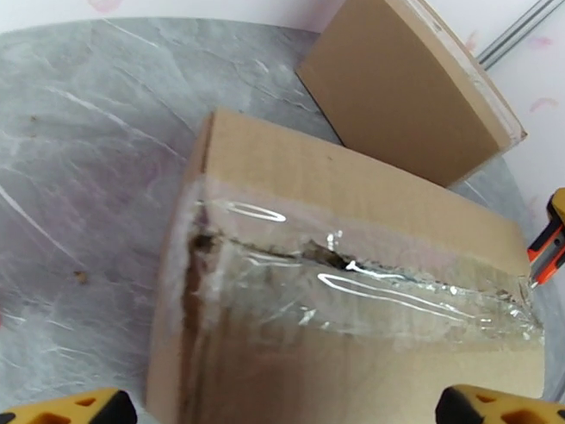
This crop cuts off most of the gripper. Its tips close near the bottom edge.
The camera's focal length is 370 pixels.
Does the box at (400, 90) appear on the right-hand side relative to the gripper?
Yes.
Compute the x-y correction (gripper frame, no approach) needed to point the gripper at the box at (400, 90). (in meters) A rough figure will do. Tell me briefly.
Move the gripper 0.11 m right and 0.06 m up.
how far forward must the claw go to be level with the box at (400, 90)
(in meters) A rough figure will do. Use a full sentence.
The approach depth from the fingertips to the box at (400, 90) is about 0.30 m.
